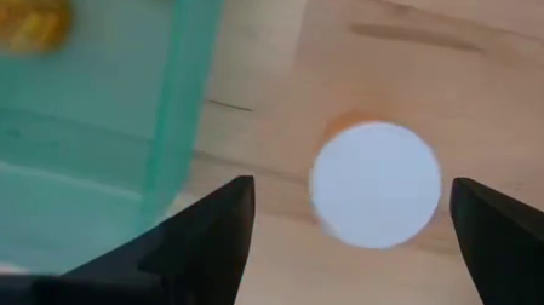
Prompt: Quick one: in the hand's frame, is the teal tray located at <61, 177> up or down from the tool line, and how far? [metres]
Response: down by 0.043

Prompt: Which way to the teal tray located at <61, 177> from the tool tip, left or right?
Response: left

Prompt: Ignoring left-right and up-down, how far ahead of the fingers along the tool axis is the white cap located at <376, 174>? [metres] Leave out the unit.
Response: 0.024

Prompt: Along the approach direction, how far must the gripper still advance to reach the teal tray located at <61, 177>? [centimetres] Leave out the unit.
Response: 8.4

